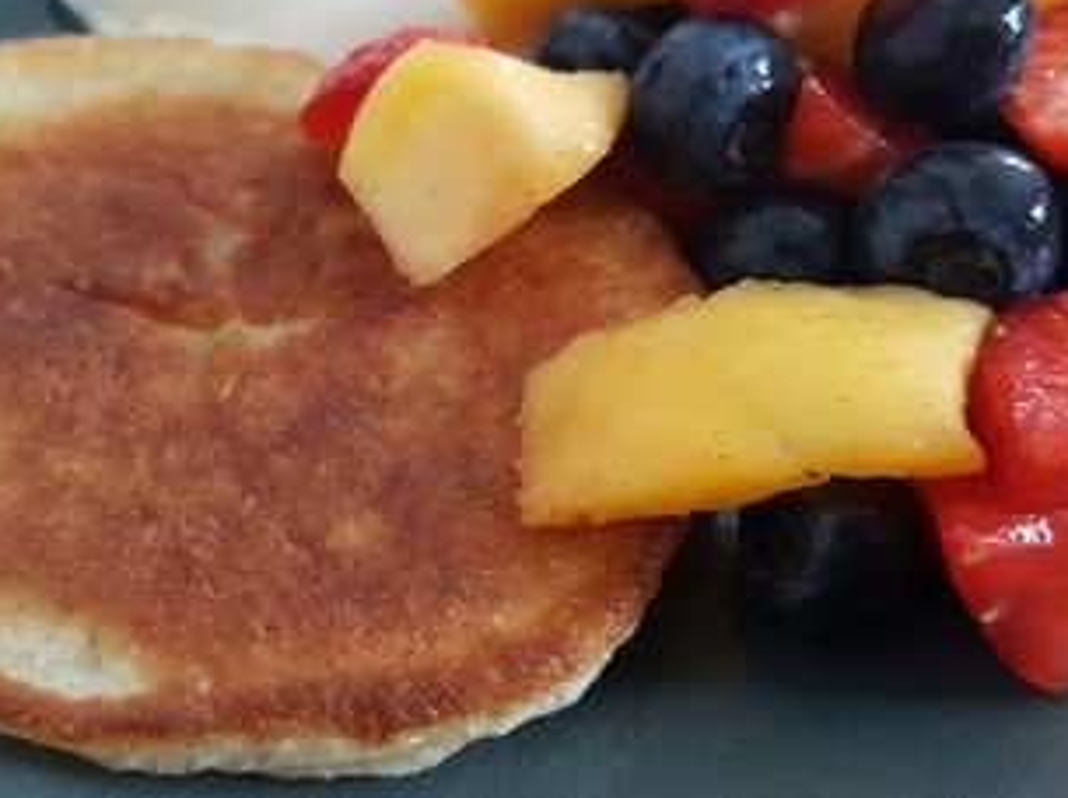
Compute the depth of the mango slice located at column 747, row 400 in camera coordinates. In cm, please. Just the number.
=> 20.1
I'm wondering how far point column 758, row 183 is from the golden brown pancake located at column 159, row 418. In cm, please. Just the number.
=> 5.8
Kindly provide the distance between the blueberry located at column 961, row 225 and the mango slice located at column 747, row 400. In cm, please. Just the number.
=> 2.6
Compute the depth of point column 274, row 596 in camera coordinates. In cm, please. Just the number.
=> 20.4
I want to know how far point column 274, row 596 is from point column 194, row 211. In cm, please. Just the number.
=> 4.7
Find the distance between the blueberry located at column 961, row 225 and the camera. In cm, please. Just the number.
=> 21.0
